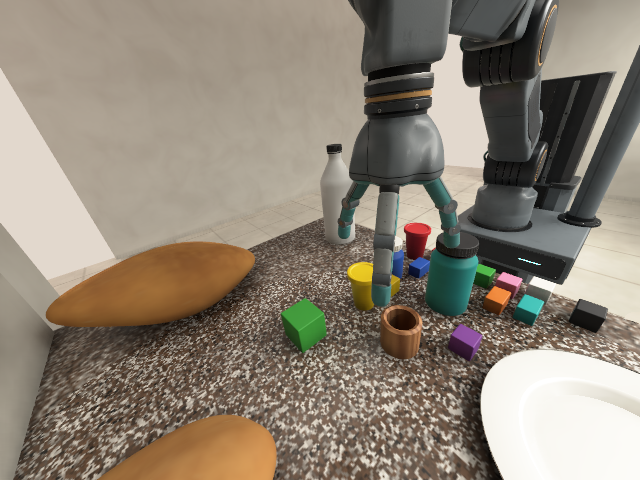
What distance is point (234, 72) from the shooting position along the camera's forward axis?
288.7cm

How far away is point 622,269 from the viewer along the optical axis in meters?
1.757

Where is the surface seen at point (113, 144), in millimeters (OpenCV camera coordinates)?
(-2104, -973, 2411)

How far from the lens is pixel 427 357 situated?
0.336m

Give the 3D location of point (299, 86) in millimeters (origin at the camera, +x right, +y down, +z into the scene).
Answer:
(-300, -2245, 3460)

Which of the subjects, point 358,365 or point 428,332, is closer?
point 358,365

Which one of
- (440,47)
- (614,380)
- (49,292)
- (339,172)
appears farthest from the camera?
(49,292)

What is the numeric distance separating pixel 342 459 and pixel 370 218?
288.2 cm

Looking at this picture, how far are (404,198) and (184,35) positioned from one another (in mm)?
3261

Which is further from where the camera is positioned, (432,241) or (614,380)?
(432,241)

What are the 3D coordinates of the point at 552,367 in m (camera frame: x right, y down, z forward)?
(0.286, 0.157, 0.291)

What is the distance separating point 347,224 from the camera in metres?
0.337

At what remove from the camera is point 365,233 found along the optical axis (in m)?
0.684

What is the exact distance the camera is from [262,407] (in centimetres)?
30.0

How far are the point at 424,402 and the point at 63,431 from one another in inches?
17.83

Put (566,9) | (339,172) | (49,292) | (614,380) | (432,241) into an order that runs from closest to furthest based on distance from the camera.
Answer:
1. (614,380)
2. (339,172)
3. (49,292)
4. (432,241)
5. (566,9)

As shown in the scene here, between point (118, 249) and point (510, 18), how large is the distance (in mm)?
3523

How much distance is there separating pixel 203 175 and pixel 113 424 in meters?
3.168

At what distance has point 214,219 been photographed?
328.1cm

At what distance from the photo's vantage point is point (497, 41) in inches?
12.15

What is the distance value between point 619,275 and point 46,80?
4.797 m

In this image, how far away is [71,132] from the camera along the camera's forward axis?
7.243 feet

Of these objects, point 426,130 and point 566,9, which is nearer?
point 426,130
